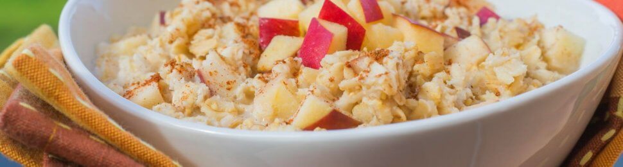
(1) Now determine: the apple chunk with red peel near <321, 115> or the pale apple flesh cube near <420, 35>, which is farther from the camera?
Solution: the pale apple flesh cube
